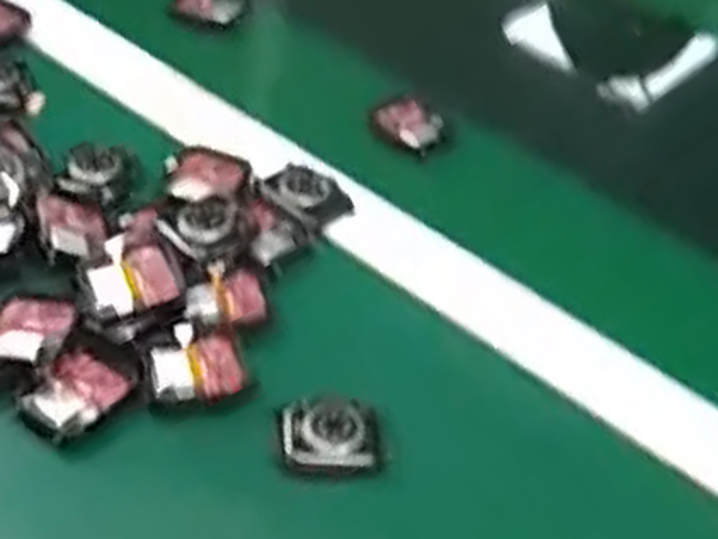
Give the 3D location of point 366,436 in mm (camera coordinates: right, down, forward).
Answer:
(3, 68, 494)

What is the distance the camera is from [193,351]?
1.705 ft

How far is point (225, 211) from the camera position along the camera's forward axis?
1.869 ft

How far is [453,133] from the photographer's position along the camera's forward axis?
0.678 metres

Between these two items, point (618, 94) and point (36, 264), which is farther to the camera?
point (618, 94)

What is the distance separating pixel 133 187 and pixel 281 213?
0.073 meters

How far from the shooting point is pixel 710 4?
3.170ft

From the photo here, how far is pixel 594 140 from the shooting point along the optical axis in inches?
42.83

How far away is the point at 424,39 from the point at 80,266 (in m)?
0.663

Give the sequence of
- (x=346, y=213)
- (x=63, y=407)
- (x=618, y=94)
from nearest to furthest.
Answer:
(x=63, y=407) < (x=346, y=213) < (x=618, y=94)

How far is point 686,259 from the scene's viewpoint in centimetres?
63.6

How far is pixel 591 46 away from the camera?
104.7 centimetres

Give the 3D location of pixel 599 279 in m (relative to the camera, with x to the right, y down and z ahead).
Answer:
(0.132, 0.006, 0.665)

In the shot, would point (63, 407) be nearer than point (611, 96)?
Yes

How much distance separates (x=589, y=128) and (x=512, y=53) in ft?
0.315

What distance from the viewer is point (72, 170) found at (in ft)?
1.962

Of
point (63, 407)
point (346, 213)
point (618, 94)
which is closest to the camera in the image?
point (63, 407)

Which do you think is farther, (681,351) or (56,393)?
(681,351)

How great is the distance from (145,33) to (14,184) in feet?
0.837

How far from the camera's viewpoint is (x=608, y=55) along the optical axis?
3.425 ft

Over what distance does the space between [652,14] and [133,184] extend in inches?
22.06

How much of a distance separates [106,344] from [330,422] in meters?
0.101

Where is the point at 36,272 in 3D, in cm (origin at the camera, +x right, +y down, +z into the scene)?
(-14.2, 0.1, 53.9)
